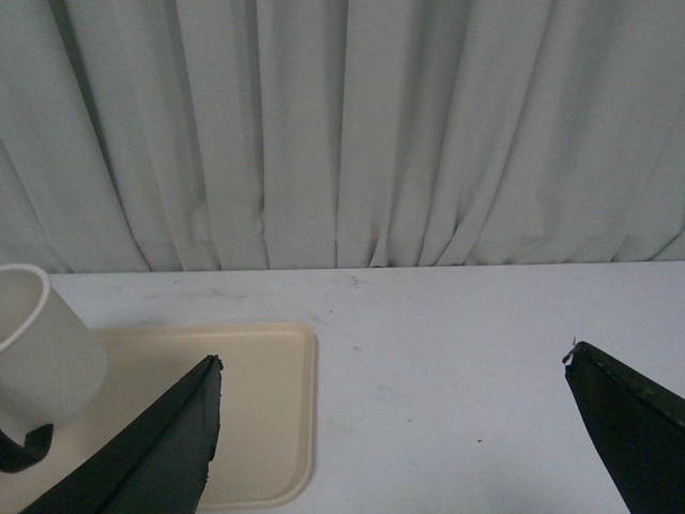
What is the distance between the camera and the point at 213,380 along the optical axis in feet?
0.32

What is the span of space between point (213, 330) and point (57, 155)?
0.930 ft

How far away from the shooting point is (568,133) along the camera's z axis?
20.49 inches

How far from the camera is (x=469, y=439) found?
387mm

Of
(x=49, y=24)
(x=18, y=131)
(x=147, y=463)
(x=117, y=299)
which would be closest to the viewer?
(x=147, y=463)

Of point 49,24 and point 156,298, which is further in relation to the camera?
point 156,298

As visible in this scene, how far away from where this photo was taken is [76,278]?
62.5 cm

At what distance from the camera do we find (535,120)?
1.653 feet

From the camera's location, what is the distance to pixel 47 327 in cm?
28.4

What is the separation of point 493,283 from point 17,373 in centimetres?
54.3

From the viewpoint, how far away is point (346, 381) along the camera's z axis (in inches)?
17.68

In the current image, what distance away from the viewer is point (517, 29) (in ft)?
1.42

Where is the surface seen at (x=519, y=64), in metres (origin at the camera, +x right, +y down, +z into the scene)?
(0.189, -0.212, 0.454)

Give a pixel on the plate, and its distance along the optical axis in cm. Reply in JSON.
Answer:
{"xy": [269, 407], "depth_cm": 41.8}

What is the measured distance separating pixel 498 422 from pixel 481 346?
4.25 inches

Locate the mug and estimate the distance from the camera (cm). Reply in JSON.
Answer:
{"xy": [43, 354], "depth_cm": 28.1}

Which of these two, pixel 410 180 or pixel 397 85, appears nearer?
pixel 397 85

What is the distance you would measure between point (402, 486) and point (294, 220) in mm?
354

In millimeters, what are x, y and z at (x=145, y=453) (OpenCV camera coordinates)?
(-34, 33, 72)
